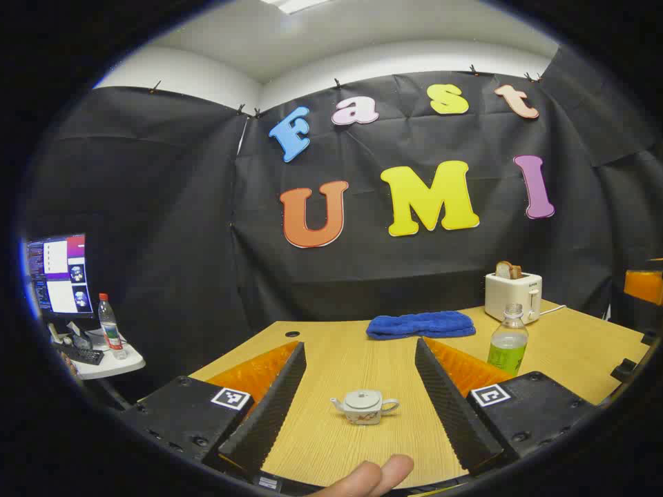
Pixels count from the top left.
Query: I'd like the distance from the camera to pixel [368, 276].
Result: It's roughly 30.9 inches from the lens.
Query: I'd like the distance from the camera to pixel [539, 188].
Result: It's roughly 20.3 inches from the lens.
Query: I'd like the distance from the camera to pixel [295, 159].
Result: It's roughly 37.7 inches from the lens.
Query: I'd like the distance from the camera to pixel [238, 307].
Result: It's roughly 36.3 inches from the lens.
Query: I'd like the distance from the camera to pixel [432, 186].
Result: It's roughly 28.3 inches from the lens.
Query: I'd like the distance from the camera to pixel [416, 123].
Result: It's roughly 29.4 inches from the lens.
